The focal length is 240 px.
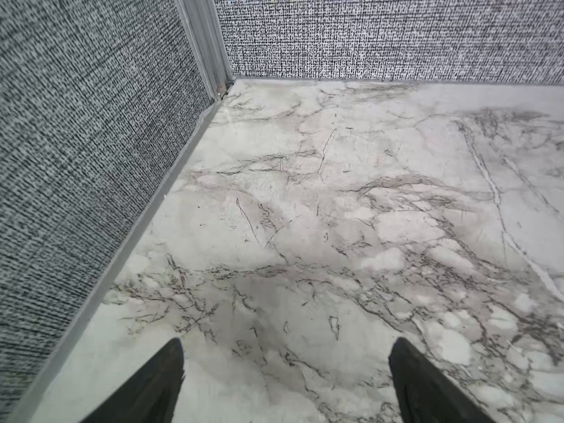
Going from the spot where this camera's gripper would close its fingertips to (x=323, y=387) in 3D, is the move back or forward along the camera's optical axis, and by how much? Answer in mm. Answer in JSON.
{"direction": "forward", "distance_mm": 70}

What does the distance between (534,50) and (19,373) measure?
2.127 feet

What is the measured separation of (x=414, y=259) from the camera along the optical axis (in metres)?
0.207

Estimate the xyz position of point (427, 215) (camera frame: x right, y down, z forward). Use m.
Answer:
(0.142, 0.004, 0.229)

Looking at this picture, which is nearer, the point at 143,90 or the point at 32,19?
the point at 32,19

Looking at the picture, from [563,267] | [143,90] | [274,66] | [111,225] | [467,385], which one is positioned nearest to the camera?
[467,385]

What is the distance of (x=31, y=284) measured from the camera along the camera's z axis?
0.718ft

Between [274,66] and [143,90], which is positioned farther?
[274,66]

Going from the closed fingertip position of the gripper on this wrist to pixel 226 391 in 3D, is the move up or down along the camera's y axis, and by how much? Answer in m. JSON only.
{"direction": "down", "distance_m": 0.068}

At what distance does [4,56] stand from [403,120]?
1.312 feet

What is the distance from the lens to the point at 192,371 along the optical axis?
0.582 ft

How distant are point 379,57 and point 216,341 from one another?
0.404 metres

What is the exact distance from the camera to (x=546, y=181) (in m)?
0.236

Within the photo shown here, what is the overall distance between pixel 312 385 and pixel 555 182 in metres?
0.299

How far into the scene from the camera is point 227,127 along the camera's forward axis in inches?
13.53

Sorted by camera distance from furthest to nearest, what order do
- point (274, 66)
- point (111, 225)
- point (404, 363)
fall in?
point (274, 66) → point (111, 225) → point (404, 363)

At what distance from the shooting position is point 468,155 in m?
0.265

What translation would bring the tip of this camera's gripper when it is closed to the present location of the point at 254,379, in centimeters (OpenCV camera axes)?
(-2.0, 6.2, 7.7)

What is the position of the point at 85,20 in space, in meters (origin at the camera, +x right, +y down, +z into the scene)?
(-0.201, -0.182, 0.247)

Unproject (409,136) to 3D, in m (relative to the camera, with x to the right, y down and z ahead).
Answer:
(0.157, -0.086, 0.293)

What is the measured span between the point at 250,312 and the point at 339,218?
11.9 centimetres

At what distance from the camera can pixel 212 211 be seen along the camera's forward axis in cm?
26.2

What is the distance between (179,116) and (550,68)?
0.523m

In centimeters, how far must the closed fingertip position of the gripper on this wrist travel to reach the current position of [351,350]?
10.5

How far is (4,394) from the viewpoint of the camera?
7.81 inches

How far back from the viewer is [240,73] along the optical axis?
17.32 inches

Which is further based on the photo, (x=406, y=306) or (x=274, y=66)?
(x=274, y=66)
